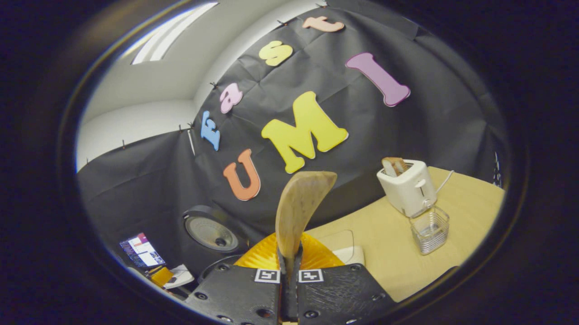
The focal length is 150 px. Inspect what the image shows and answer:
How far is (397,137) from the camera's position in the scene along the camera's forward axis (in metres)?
0.485

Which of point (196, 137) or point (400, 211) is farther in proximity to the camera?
point (196, 137)

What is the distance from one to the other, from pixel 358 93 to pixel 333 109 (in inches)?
5.67

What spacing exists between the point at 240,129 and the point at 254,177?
36.3 centimetres

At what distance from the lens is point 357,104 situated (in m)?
0.514

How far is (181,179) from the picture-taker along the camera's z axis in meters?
1.043

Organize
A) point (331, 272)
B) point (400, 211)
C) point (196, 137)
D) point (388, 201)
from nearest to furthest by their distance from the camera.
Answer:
1. point (331, 272)
2. point (400, 211)
3. point (388, 201)
4. point (196, 137)

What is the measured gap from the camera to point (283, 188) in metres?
0.822

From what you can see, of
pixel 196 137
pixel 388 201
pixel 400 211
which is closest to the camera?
pixel 400 211

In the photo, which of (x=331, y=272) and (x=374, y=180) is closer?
(x=331, y=272)

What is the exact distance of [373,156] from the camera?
0.558 m

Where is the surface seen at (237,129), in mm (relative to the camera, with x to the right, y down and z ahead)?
(-327, -348, 896)

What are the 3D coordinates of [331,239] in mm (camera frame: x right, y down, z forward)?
(188, 305, 556)

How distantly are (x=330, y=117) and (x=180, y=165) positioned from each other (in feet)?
4.126

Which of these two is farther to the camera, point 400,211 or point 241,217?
point 241,217

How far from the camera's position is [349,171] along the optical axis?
626 mm

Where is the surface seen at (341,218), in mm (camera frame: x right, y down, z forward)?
(275, 244, 694)

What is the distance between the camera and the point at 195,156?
1.202 m

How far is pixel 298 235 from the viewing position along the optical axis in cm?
9.6

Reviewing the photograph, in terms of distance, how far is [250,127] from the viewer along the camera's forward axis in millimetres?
834

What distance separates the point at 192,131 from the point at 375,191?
156.9 cm

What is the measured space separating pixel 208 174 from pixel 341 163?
3.477 ft
